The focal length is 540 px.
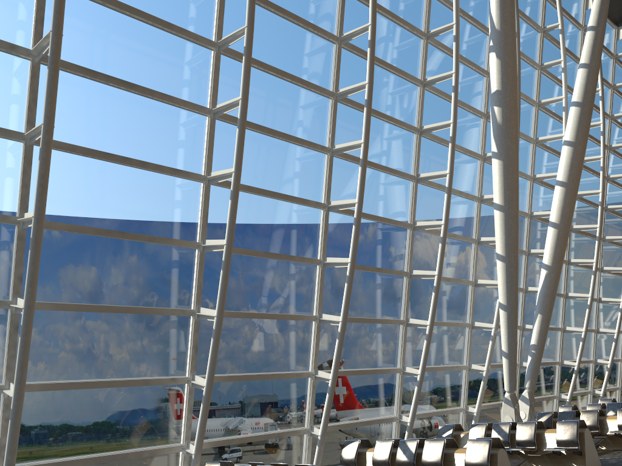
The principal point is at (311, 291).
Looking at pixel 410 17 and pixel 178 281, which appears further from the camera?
pixel 410 17

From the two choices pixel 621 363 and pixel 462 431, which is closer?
pixel 462 431

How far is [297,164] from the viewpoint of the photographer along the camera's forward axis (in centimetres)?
1022

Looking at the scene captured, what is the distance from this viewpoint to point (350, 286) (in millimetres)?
10003

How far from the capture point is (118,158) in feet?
26.0

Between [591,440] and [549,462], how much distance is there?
869 millimetres

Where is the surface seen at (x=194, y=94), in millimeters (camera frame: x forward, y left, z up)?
(8759, 1912, 3211)

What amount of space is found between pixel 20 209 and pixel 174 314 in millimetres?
2658

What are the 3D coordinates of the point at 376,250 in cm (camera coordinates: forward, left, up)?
(1175, -143, 90)

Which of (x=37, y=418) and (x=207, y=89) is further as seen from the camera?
(x=207, y=89)

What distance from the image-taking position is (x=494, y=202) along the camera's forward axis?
12.1m

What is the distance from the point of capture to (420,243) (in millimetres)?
12729

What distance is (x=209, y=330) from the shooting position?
29.9 feet

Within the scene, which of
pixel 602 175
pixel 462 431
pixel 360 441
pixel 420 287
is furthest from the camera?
pixel 602 175

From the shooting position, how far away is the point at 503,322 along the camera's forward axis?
40.7 feet

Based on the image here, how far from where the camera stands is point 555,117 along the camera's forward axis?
1688 centimetres

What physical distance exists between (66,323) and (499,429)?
8.40 metres

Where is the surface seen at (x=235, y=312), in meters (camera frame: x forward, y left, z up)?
(9.35, 1.32, -0.37)

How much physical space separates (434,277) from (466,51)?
20.3 feet

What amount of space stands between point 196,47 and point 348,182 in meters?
3.95

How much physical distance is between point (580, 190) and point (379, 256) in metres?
10.4

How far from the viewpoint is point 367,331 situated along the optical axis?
11.7 meters

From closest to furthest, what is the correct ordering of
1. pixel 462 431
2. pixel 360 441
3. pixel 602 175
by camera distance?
pixel 360 441
pixel 462 431
pixel 602 175
